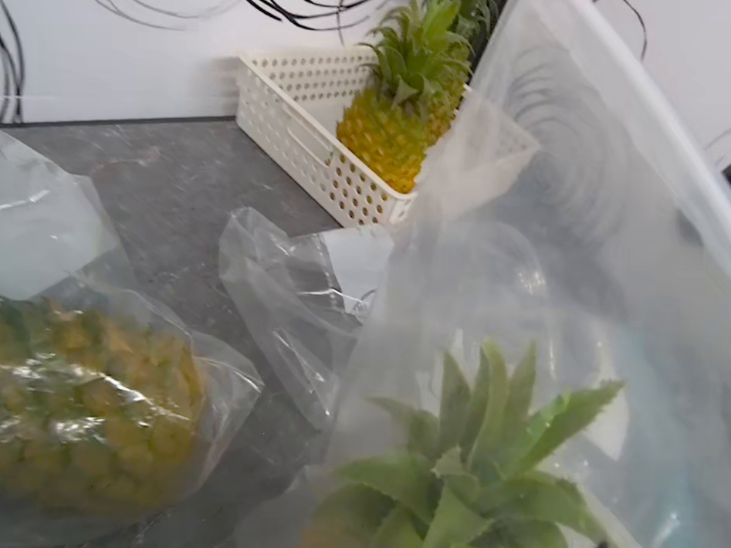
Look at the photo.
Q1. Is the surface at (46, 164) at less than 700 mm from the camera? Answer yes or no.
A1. Yes.

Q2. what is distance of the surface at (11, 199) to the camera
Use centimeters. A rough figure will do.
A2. 28 cm.

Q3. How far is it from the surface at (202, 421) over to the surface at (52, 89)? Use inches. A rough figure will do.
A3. 17 in.

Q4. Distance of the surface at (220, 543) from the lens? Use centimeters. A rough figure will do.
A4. 32 cm.

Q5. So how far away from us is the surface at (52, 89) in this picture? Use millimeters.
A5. 554 mm.

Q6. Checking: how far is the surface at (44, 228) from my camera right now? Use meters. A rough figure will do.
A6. 0.29 m.

